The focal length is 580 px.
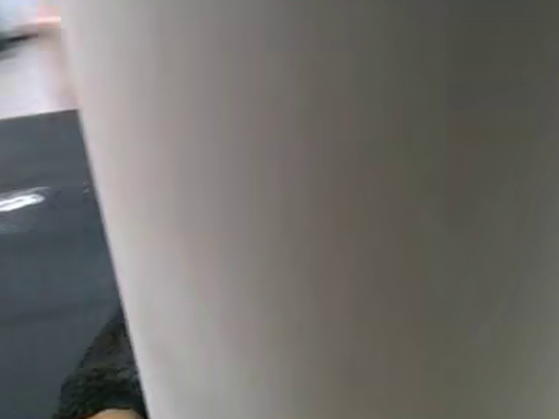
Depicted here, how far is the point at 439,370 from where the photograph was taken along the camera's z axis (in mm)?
52

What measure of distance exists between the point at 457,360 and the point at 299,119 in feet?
0.088

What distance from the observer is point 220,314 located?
2.06 inches

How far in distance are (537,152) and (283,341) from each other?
0.027 meters

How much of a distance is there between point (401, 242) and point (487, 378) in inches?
0.70

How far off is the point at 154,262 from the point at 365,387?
0.076 feet

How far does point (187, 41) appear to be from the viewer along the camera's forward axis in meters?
0.042

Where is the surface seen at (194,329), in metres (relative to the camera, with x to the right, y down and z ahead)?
(-0.008, 0.012, 0.054)

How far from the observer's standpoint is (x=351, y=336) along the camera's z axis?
50mm

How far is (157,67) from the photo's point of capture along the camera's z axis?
44 mm

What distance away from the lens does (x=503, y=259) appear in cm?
4.7

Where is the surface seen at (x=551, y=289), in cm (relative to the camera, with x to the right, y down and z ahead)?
(2.4, 0.7, 5.0)

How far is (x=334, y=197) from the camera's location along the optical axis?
0.148 ft

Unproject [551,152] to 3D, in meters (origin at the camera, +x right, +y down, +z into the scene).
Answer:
(0.021, -0.004, 0.044)

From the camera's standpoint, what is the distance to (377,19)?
3.9 cm

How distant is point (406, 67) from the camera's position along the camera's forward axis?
4.0 cm

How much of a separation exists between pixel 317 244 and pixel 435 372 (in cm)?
1.7
